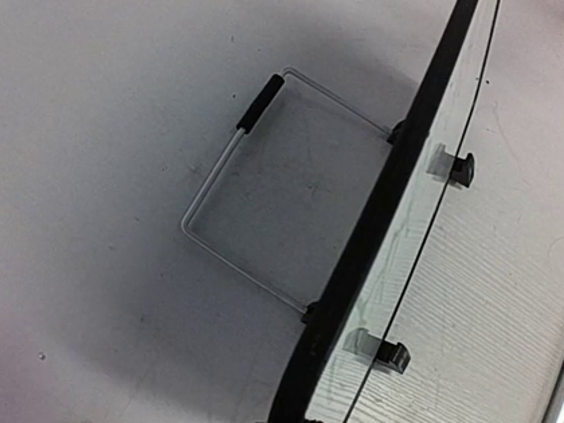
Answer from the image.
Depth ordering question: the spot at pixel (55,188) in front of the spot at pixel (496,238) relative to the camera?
yes
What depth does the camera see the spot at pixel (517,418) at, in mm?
about 288 mm
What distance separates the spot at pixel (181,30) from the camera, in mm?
about 355 mm
